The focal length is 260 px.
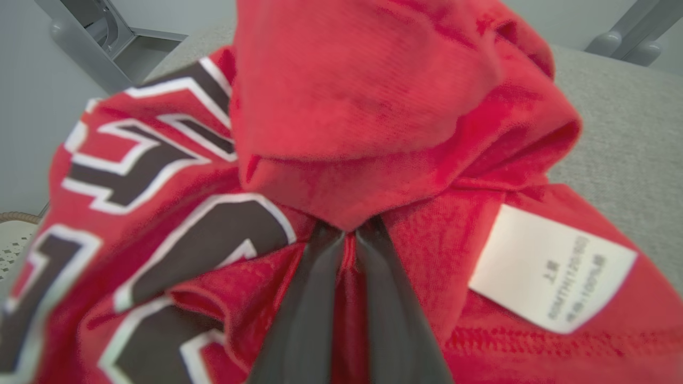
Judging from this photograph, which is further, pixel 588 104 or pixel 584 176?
pixel 588 104

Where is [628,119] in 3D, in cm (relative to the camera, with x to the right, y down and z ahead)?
(15.1, -3.4, 12.8)

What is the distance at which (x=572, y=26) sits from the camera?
373 millimetres

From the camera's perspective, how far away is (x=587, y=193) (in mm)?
108

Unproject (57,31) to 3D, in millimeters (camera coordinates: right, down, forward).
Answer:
(-400, -217, 340)

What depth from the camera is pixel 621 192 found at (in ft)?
0.353

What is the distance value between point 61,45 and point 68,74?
1.66 inches

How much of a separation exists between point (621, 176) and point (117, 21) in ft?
2.744

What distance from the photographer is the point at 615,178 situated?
11.1 cm

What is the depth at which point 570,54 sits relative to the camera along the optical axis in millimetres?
157

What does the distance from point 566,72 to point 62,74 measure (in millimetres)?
593

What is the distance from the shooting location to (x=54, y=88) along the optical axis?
357mm

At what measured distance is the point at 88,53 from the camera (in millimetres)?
380

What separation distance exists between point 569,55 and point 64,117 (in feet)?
2.015

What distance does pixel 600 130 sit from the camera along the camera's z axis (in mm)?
124
